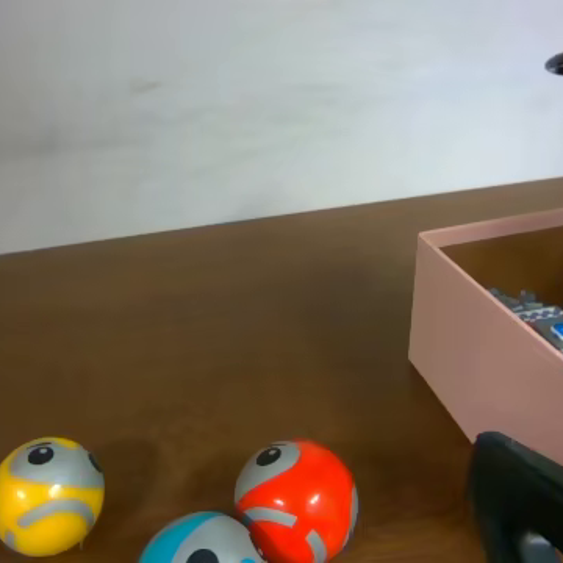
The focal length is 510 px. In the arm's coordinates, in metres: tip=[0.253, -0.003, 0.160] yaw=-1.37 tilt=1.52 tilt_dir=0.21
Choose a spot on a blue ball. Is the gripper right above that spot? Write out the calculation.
Blue ball: at (204, 538)
Spot straight below the gripper: below the image
Error right in the image: about -0.023 m
Error up in the image: about 0.061 m
Image right, in the arm's axes = (cos(yaw), sin(yaw)) = (cos(-1.37), sin(-1.37)) = (0.199, -0.980)
Image up, in the arm's axes = (-sin(yaw), cos(yaw)) = (0.980, 0.199)
Move = error right * image right + error up * image up = -0.023 * (0.199, -0.980) + 0.061 * (0.980, 0.199) = (0.055, 0.035) m
Goal = tip + move = (0.253, -0.003) + (0.055, 0.035) = (0.308, 0.032) m
Length of the move = sqrt(0.055^2 + 0.035^2) = 0.065 m
Lined up (within 0.02 m)? 0.065 >= 0.02, so no
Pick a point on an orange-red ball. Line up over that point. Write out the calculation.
Orange-red ball: at (294, 493)
Spot straight below the gripper: below the image
Error right in the image: about 0.016 m
Error up in the image: about 0.083 m
Image right, in the arm's axes = (cos(yaw), sin(yaw)) = (cos(-1.37), sin(-1.37)) = (0.199, -0.980)
Image up, in the arm's axes = (-sin(yaw), cos(yaw)) = (0.980, 0.199)
Move = error right * image right + error up * image up = 0.016 * (0.199, -0.980) + 0.083 * (0.980, 0.199) = (0.085, 0.001) m
Goal = tip + move = (0.253, -0.003) + (0.085, 0.001) = (0.338, -0.002) m
Length of the move = sqrt(0.085^2 + 0.001^2) = 0.085 m
Lined up already (within 0.02 m)? 0.085 >= 0.02, so no
